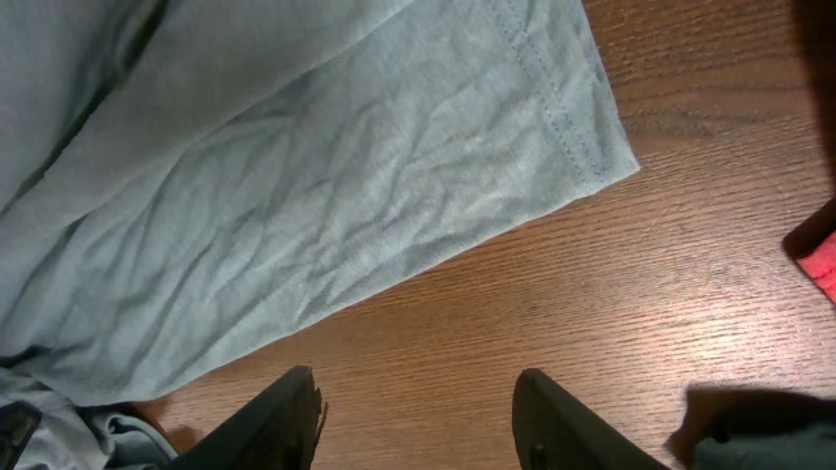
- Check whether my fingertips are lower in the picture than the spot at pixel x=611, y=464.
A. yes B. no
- B
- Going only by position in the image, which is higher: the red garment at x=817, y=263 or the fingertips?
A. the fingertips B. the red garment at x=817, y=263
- B
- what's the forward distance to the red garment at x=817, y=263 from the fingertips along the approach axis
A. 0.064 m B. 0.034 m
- A
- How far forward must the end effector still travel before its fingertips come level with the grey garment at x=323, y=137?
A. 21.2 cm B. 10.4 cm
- B
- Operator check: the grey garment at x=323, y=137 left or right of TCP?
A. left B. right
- A
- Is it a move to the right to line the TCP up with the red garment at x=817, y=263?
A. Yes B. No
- A
